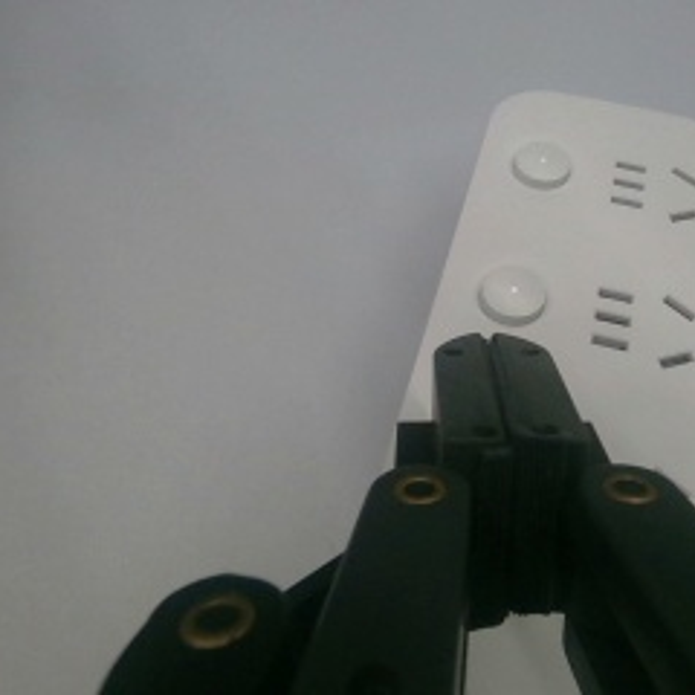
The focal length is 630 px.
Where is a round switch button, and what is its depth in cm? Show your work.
Pixel: (511, 291)
Edge pixels: (479, 296), (545, 296)
Apparent span = 545 - 479 = 66 px
True span ≈ 1.5 cm
Depth = focal length · true span / apparent span = 630 · 1.5 / 66 = 14.3 cm
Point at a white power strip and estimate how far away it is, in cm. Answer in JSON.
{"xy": [592, 264], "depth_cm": 14.6}
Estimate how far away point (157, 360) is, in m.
0.166
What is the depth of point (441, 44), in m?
0.243
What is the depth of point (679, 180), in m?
0.161
